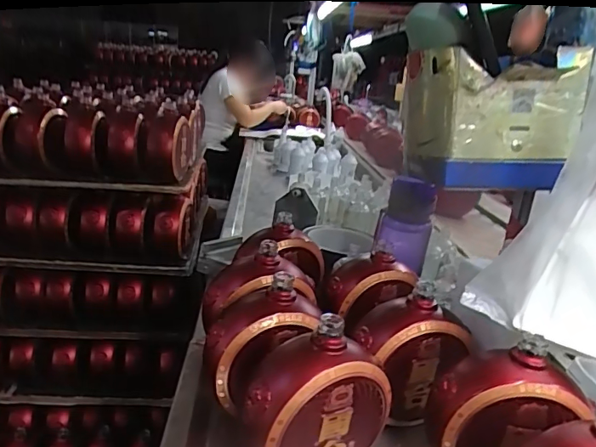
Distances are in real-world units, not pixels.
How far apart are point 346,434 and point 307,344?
0.284 ft

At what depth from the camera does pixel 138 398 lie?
112.6 centimetres

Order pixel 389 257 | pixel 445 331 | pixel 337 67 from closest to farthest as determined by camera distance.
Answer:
pixel 445 331 → pixel 389 257 → pixel 337 67

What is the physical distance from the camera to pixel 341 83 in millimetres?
2261

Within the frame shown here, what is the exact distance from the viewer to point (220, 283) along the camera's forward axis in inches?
22.16

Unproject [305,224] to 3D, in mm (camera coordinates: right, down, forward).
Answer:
(13, 2, 900)

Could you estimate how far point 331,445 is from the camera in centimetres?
41.8

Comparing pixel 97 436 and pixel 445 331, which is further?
pixel 97 436

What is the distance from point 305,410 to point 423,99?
34.5 centimetres

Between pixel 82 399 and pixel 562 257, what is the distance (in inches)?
41.50

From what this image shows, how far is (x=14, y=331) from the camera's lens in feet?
3.369

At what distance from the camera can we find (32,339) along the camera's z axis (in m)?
1.046

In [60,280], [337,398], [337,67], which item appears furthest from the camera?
[337,67]

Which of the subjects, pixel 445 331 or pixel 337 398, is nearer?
pixel 337 398

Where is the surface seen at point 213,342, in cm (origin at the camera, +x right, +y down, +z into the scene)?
(-8.4, 11.8, 47.6)

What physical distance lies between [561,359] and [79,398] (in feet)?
3.366

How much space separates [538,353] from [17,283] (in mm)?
1009

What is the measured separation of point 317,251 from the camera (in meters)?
0.718

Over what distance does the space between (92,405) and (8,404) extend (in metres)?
0.196

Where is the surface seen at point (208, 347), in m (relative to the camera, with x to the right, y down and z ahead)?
(-0.090, 0.126, 0.483)

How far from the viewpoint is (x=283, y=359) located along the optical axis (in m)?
0.418

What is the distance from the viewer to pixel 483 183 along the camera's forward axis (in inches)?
20.60

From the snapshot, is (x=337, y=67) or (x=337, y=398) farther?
(x=337, y=67)
